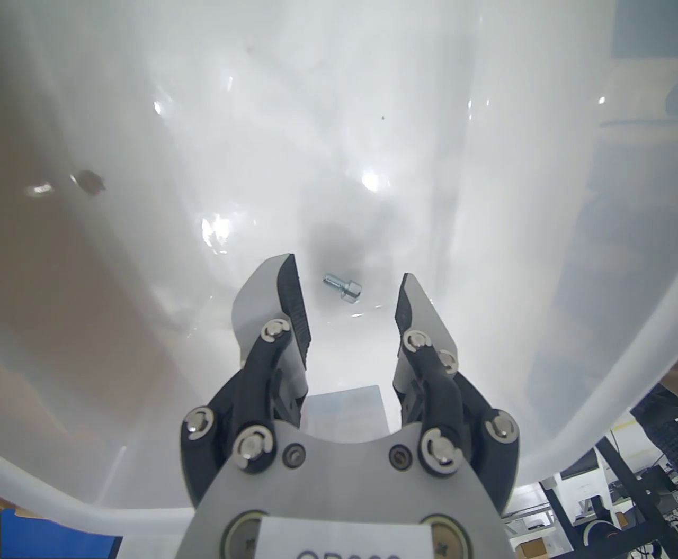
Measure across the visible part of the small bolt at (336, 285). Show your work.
True size: about 2.4 cm
Edges: (323, 279), (359, 296)
Size in the image = sqrt((359 - 323)^2 + (296 - 279)^2) = 40 px
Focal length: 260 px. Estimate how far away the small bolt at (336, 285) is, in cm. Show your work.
Depth = focal length * true size / size in the image = 260 * 2.4 / 40 = 15.6 cm
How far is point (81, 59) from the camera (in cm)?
8.4
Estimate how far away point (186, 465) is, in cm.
6.3
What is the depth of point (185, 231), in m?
0.13
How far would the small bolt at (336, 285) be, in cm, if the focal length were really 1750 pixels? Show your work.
Depth = focal length * true size / size in the image = 1750 * 2.4 / 40 = 105.0 cm
